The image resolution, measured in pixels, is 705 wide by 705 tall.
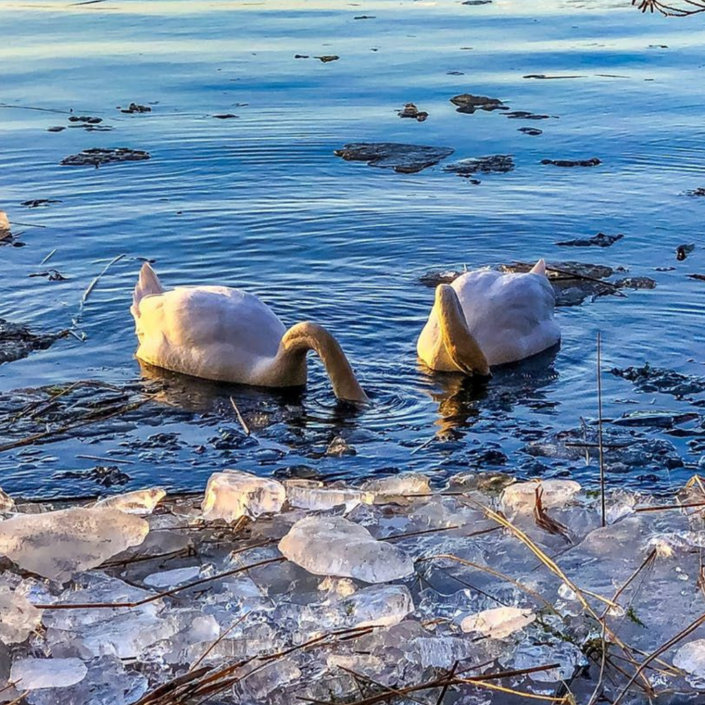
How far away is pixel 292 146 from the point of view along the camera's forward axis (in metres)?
15.5

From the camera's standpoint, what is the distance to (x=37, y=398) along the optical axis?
8273mm

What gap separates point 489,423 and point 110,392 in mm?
2450

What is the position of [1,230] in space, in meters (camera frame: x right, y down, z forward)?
(-3.24, -1.13, 12.16)

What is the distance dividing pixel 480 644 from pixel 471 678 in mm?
202

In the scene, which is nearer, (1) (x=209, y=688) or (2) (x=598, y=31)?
(1) (x=209, y=688)

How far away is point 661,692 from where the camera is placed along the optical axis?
3.88m

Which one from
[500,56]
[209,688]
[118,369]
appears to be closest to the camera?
[209,688]

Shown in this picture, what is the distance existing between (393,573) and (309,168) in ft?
34.1

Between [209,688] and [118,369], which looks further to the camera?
[118,369]

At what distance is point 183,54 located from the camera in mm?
21859

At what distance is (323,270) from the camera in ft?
36.0

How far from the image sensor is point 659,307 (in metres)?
9.98

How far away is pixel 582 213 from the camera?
12789 mm

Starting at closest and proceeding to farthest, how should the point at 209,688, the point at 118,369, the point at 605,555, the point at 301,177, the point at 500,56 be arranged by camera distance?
the point at 209,688
the point at 605,555
the point at 118,369
the point at 301,177
the point at 500,56

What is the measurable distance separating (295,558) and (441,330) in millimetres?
4395

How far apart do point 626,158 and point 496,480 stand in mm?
9279

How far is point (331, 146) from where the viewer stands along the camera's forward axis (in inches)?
608

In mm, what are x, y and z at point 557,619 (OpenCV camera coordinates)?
(667, 869, 4301)

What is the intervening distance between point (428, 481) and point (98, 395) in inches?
117

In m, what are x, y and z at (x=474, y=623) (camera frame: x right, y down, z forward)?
(0.39, 0.87, 4.23)

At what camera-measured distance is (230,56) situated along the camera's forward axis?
21.7m

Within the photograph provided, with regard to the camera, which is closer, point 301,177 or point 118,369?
point 118,369
